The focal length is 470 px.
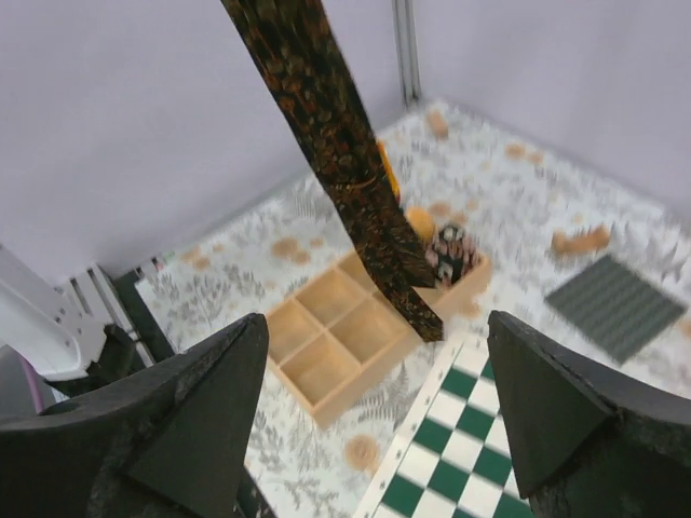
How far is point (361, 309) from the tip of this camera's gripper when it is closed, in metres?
0.472

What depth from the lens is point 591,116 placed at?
28.31 inches

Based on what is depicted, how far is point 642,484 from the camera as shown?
2.31 inches

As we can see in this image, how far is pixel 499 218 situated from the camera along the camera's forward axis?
741mm

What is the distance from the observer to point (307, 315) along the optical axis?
2.056 feet

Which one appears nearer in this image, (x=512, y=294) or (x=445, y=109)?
(x=512, y=294)

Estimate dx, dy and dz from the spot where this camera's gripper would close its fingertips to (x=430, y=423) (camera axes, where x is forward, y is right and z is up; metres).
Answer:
(0.400, 0.091, -0.177)

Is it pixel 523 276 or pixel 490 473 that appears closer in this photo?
pixel 490 473

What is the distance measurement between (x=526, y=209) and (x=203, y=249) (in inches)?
21.50

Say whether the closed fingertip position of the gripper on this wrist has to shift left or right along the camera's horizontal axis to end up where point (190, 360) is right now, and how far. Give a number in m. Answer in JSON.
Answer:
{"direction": "left", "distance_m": 0.043}

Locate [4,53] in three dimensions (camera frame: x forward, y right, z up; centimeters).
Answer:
(60.9, -42.2, 25.6)

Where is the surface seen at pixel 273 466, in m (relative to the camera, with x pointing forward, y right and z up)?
(0.553, -0.084, -0.245)

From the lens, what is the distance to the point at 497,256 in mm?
692

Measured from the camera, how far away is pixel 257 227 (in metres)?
0.832

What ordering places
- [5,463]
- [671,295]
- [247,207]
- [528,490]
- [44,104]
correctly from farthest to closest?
[247,207] → [44,104] → [671,295] → [528,490] → [5,463]

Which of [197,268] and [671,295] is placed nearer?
[671,295]

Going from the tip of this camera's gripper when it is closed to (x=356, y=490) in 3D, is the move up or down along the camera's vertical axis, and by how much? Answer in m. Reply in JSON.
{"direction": "down", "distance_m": 0.239}

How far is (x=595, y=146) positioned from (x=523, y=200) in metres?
0.150

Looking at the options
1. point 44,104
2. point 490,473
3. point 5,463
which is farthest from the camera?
point 44,104

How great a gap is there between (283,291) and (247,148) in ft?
1.059

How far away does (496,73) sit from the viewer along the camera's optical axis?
83.3 cm

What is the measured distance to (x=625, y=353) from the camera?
54.9 centimetres

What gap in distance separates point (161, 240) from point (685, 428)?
0.925 meters

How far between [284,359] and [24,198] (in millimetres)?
469

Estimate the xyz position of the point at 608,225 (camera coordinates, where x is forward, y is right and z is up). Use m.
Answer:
(0.690, 0.405, 0.053)

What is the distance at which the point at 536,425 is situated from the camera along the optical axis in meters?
0.101

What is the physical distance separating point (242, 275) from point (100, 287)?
24.5cm
